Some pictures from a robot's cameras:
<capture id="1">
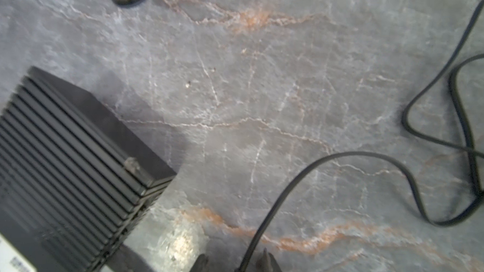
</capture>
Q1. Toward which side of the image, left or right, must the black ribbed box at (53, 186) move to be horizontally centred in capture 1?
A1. right

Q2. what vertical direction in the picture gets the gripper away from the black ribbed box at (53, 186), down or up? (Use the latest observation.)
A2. down

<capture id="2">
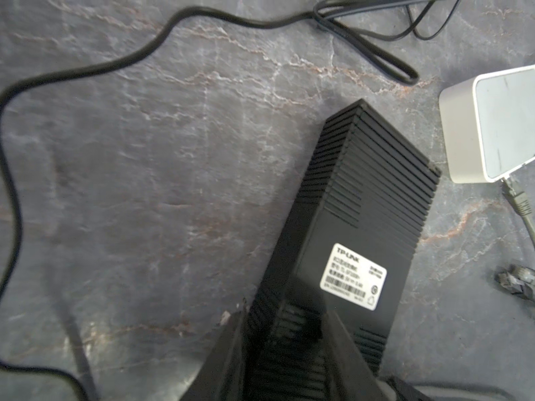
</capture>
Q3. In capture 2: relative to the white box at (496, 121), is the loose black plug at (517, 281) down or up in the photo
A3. down

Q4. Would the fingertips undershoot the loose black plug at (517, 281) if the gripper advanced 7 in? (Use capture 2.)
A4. nope

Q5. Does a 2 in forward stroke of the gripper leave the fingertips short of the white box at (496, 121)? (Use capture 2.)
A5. yep

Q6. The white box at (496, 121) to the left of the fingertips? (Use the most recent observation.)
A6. nope

